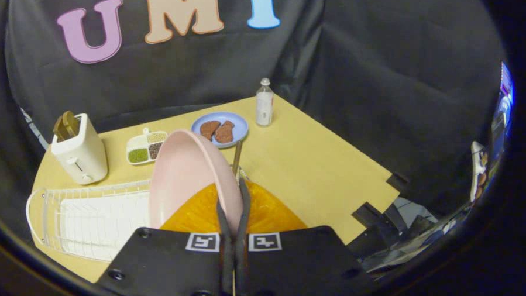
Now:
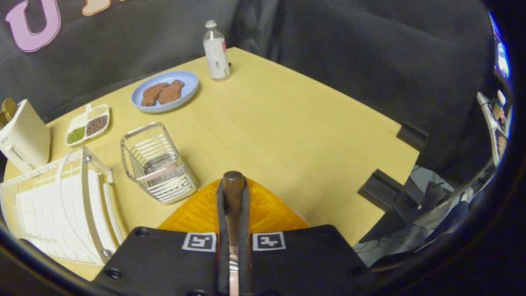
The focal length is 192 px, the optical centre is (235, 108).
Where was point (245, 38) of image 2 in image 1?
[281, 83]
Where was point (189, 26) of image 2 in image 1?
[237, 69]
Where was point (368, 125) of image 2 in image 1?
[368, 173]
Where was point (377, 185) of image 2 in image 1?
[364, 211]
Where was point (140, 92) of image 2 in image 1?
[197, 126]
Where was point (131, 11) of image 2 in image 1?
[187, 44]
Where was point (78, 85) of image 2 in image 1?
[127, 104]
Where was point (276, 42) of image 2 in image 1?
[306, 89]
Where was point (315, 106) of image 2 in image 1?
[332, 156]
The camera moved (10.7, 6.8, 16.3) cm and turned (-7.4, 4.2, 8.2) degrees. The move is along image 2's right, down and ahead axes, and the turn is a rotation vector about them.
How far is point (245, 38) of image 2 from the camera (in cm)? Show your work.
Same point in image 1: (281, 83)
Lens distortion: too large to triangulate
Estimated depth ≈ 97.6 cm
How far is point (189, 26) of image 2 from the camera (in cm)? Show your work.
Same point in image 1: (237, 69)
Lens distortion: too large to triangulate
Estimated depth ≈ 79.5 cm
